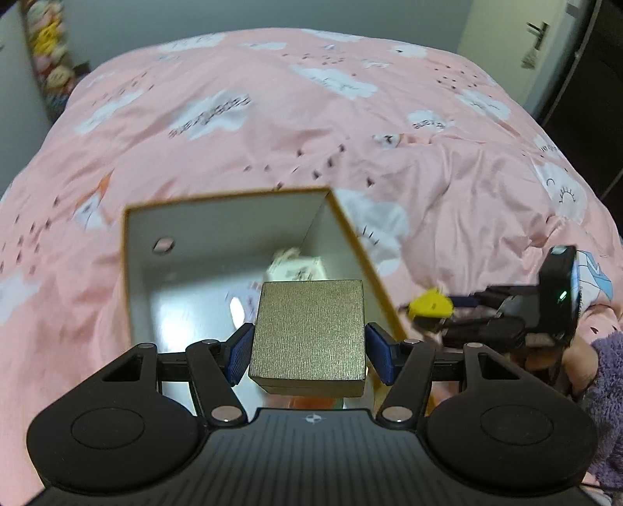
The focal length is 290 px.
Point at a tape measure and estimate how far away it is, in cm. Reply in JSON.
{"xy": [430, 306], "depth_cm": 33.8}
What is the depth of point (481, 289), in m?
0.361
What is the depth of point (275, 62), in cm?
55.8
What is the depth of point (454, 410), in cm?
5.7
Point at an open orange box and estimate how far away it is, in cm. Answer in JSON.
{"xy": [218, 230], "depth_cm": 30.0}
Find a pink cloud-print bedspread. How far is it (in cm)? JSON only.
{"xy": [312, 117], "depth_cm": 51.7}
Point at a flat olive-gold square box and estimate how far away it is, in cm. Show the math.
Position in the image: (310, 335)
Opposite edges: (254, 338), (364, 338)
Size in the image = 364 − 254 = 110 px
Actual size ≈ 5.0 cm
Depth = focal length × actual size ÷ size in the image = 290 × 5.0 ÷ 110 = 13.2 cm
